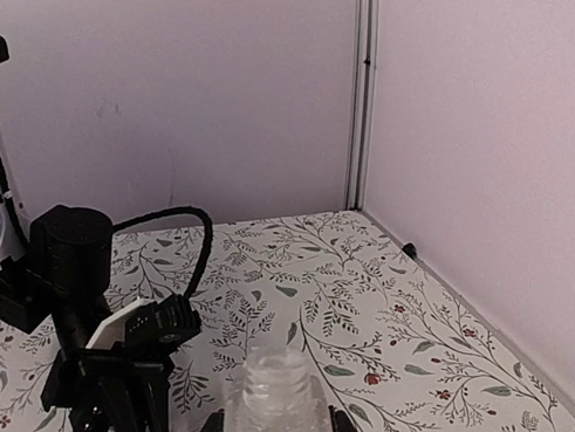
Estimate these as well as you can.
Taking depth into account, what's the distance between the surface at (453, 66) and the surface at (341, 357) in mm?
406

Taking depth into account, what's the distance between the surface at (521, 182) and the surface at (539, 196) in mm?
31

Taking depth into account, what's the distance between the surface at (100, 391) and the surface at (60, 84) in mm?
532

